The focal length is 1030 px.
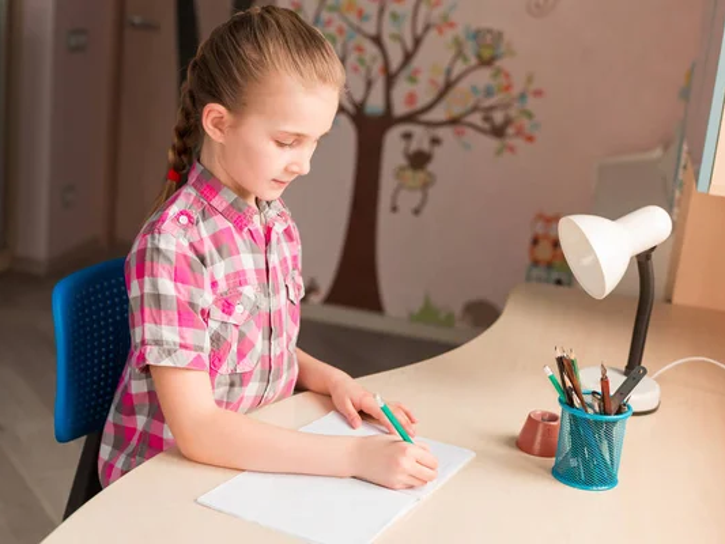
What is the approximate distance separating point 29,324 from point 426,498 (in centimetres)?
291

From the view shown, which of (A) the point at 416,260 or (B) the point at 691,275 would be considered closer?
(B) the point at 691,275

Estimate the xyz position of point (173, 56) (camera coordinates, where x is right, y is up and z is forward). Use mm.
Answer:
(-828, 944, 4507)

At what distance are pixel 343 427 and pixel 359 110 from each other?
102 inches

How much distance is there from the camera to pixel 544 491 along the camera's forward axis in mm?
1313

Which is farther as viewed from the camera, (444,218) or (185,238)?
(444,218)

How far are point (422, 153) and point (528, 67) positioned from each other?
0.50 m

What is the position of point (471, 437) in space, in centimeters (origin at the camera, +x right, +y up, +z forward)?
(15, -23, 147)

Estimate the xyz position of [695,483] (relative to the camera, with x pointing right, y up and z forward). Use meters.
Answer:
(0.45, -0.28, 1.39)

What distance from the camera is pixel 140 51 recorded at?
4.57 meters

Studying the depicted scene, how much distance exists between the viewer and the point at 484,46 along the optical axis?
12.2 ft

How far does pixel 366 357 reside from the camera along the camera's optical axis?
386 centimetres

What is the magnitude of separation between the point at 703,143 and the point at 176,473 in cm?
97

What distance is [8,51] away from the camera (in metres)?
4.25

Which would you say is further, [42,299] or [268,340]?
[42,299]

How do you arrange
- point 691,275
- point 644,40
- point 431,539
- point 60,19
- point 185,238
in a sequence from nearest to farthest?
point 431,539, point 185,238, point 691,275, point 644,40, point 60,19

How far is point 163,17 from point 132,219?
0.94 m

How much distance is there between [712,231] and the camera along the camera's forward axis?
2.18 m

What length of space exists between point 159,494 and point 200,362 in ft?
0.59

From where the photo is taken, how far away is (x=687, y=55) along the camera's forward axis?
3542 mm

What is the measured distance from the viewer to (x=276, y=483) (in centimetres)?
127

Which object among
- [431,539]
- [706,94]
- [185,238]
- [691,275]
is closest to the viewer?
[431,539]

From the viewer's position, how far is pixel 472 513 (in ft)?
4.07
